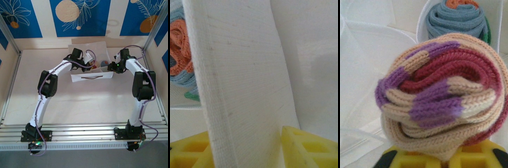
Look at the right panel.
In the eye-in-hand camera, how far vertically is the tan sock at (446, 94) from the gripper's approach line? It's 0.047 m up.
